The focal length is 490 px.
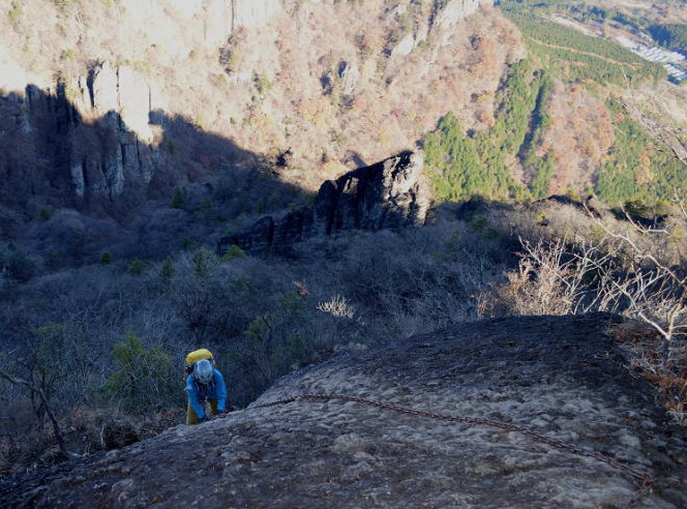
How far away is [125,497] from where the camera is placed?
10.8ft

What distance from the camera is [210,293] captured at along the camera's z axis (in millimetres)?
19838

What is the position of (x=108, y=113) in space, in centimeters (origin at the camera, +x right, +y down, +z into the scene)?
(-2333, -1400, 4813)

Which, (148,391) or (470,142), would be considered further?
(470,142)

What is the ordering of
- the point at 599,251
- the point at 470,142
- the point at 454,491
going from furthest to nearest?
the point at 470,142
the point at 599,251
the point at 454,491

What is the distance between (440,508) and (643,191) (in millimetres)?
73680

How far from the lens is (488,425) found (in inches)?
147

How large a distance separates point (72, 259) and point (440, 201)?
27899 millimetres

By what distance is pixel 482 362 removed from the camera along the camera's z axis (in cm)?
493

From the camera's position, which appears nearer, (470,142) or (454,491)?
(454,491)

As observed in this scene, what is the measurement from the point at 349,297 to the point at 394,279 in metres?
1.96

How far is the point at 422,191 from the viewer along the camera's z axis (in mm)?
28130

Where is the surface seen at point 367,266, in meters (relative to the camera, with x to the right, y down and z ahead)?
(1.05, 0.51, 20.91)

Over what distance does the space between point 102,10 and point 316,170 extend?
106ft

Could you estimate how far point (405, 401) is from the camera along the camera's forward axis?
447 centimetres

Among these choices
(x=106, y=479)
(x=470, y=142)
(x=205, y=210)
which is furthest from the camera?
(x=470, y=142)

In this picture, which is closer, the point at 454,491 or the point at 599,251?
the point at 454,491

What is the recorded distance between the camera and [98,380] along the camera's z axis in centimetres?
1144

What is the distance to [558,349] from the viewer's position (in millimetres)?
4830

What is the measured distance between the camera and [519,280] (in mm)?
11411

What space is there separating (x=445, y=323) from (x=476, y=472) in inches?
410

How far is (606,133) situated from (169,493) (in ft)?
292

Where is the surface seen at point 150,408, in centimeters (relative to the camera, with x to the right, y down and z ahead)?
(-393, 313, 990)
